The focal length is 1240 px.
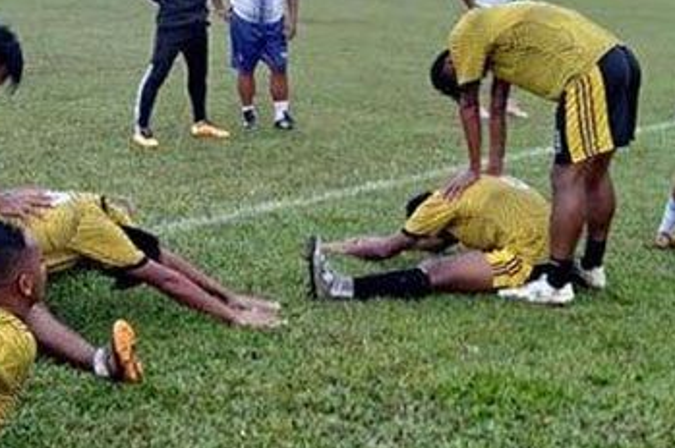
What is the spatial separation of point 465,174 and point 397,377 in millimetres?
1672

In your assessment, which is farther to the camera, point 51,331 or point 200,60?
point 200,60

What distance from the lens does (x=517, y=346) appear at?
5.05m

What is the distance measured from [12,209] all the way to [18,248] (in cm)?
115

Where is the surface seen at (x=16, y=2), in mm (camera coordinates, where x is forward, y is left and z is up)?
(22996, 5986, 4129)

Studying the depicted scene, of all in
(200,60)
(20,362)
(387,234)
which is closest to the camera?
(20,362)

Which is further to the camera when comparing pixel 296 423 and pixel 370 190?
pixel 370 190

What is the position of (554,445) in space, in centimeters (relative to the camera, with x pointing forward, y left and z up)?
(404, -70, -72)

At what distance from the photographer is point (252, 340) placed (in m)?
4.93

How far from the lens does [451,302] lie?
562cm

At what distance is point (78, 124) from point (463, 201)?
201 inches

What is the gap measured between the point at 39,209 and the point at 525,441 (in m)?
2.12

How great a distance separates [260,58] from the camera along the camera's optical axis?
34.7 feet

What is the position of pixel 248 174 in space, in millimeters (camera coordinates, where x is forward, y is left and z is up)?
(8422, 605, 335)

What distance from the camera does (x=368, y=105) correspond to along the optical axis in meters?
12.2

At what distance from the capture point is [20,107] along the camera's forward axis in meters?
10.9

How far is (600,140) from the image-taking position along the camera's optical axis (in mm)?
5743

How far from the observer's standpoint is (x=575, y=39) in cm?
590

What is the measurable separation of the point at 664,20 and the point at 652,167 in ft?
58.5

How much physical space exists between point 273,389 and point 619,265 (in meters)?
2.73

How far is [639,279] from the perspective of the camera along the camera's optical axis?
628cm

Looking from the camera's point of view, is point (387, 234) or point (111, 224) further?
point (387, 234)

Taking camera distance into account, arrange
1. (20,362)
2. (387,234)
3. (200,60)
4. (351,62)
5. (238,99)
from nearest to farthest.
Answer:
(20,362) → (387,234) → (200,60) → (238,99) → (351,62)
